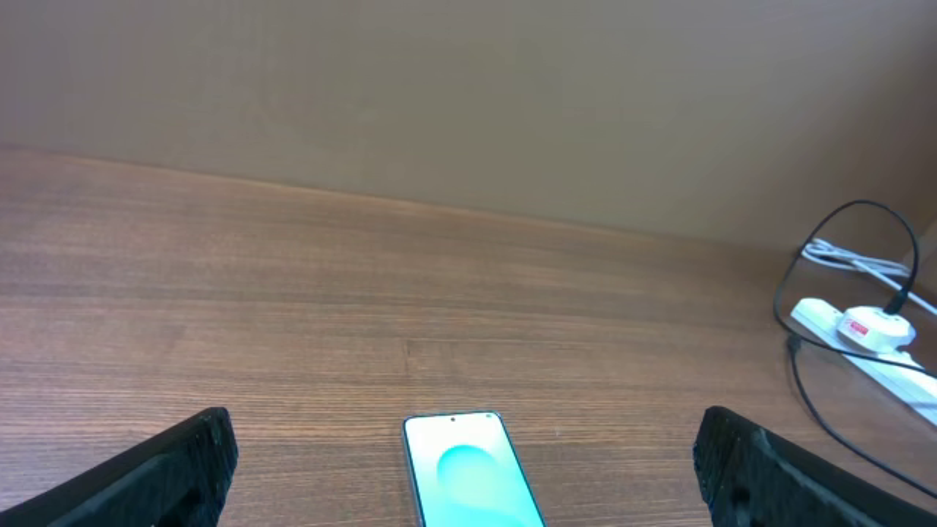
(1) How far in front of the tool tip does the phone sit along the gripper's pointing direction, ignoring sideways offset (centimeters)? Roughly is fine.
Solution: 12 cm
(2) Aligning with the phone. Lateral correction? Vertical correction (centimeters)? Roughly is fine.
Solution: 0 cm to the right, 17 cm down
